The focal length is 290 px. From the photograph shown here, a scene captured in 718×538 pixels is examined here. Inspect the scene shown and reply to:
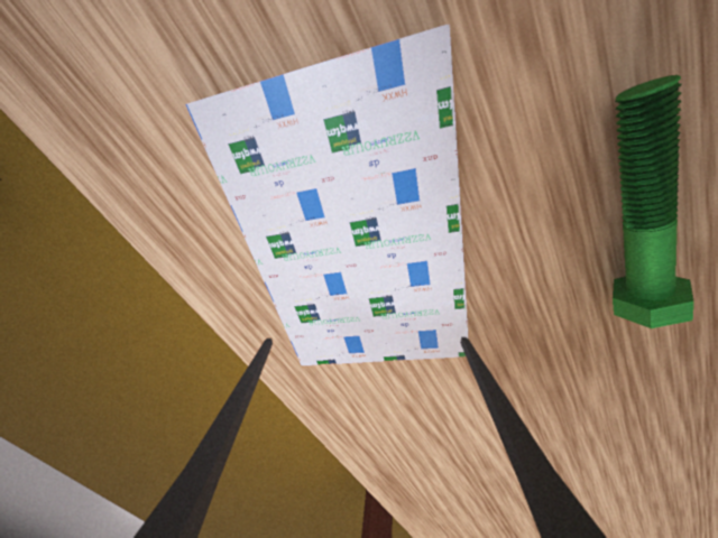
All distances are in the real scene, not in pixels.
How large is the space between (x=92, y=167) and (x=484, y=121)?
0.241m

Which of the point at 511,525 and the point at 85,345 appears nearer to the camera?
the point at 511,525

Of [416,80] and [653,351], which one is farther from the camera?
[653,351]

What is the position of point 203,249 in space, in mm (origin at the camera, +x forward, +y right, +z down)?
(209, -112, -14)

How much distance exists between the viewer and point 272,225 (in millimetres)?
178

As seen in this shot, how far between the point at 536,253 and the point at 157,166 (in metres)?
0.242

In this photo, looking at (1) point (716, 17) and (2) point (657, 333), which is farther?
(2) point (657, 333)

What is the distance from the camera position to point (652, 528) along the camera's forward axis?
0.313m

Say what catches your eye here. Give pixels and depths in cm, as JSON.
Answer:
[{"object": "book", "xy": [351, 198], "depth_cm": 16.2}, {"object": "bolt", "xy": [651, 206], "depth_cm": 13.5}]

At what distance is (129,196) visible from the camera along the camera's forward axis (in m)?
0.195

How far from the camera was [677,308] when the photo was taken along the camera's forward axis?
0.149 meters

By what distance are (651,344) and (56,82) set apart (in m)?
0.407

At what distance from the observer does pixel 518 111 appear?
0.466 ft

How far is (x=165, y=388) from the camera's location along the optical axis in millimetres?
1992

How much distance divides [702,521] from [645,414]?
0.644 ft

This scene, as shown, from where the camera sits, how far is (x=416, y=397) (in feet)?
0.846

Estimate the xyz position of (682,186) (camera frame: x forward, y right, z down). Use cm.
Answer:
(14.9, 16.7, -4.2)

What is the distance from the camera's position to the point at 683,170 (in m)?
0.145
